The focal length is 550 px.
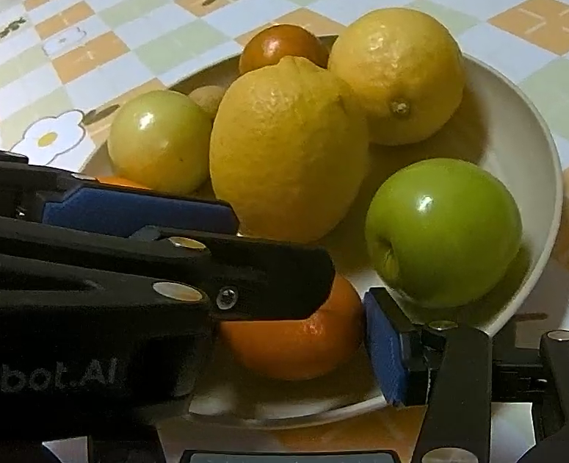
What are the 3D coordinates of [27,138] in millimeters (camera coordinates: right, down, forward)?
(-165, -56, 322)

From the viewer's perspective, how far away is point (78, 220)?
0.14 metres

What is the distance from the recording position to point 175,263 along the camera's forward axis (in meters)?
0.09

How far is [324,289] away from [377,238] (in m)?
0.03

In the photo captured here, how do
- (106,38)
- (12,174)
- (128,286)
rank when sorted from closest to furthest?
(128,286), (12,174), (106,38)

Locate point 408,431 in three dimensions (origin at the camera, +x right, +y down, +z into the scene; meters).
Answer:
(0.037, 0.061, 0.155)

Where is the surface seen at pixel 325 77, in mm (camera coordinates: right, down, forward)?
(13, -50, 173)

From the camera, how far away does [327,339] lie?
144mm

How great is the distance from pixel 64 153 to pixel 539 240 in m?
0.26

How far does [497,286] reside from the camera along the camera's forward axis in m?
0.16

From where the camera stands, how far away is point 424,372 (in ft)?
0.35

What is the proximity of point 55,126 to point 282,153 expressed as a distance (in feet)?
0.71

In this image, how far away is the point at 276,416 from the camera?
0.508 ft

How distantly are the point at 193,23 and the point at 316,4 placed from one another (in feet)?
0.30

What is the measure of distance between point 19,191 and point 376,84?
12.4cm

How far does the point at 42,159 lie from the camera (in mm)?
301

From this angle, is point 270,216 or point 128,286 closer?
point 128,286

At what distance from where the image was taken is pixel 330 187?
0.569ft

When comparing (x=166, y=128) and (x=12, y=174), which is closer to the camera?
(x=12, y=174)

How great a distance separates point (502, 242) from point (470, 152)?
0.08 metres

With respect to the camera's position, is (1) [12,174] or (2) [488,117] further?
(2) [488,117]

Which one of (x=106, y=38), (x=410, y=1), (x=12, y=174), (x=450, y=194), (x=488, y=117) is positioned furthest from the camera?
(x=106, y=38)

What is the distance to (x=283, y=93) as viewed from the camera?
0.17 metres
